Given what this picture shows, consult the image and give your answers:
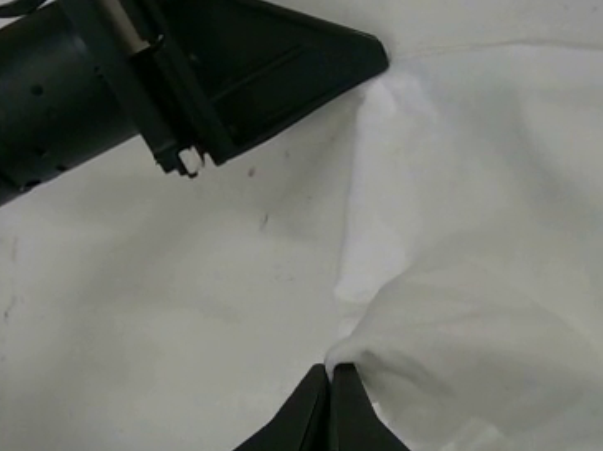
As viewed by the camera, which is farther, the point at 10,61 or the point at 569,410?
the point at 10,61

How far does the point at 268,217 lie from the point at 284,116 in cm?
7.1

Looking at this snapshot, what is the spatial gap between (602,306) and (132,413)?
282 mm

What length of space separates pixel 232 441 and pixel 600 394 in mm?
195

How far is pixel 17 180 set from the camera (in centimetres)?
26.2

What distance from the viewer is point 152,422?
0.377m

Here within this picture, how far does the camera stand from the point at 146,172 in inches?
15.66

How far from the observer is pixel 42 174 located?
0.265 meters

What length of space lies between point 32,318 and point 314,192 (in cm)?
27.1

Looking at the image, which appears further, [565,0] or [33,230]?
[33,230]

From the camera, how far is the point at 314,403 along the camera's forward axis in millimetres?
114

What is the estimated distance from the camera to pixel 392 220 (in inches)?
11.02

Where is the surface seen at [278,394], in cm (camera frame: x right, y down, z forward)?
(-1.1, 8.3, 31.5)

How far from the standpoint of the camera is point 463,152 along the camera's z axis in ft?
0.854

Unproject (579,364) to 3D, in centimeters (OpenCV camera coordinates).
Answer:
(9.5, 4.7, 21.2)

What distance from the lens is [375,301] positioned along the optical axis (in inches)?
10.75

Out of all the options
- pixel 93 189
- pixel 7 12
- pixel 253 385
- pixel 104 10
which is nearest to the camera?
pixel 104 10

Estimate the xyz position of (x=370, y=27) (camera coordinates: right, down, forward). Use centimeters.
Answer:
(3.1, -8.7, 29.7)

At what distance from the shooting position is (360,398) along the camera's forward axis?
11.6 cm

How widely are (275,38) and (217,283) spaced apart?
14.0 cm

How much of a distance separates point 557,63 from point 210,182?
0.627 feet

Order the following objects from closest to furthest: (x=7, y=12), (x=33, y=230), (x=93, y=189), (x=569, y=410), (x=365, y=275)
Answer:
(x=569, y=410) < (x=7, y=12) < (x=365, y=275) < (x=93, y=189) < (x=33, y=230)

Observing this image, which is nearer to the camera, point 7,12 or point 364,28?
point 7,12
